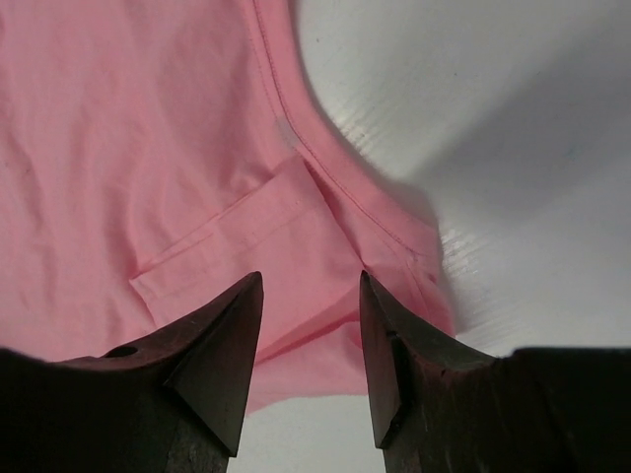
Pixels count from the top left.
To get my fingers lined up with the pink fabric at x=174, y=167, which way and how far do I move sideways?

Left: 7.9 cm

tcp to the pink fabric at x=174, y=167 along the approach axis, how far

8.6 cm

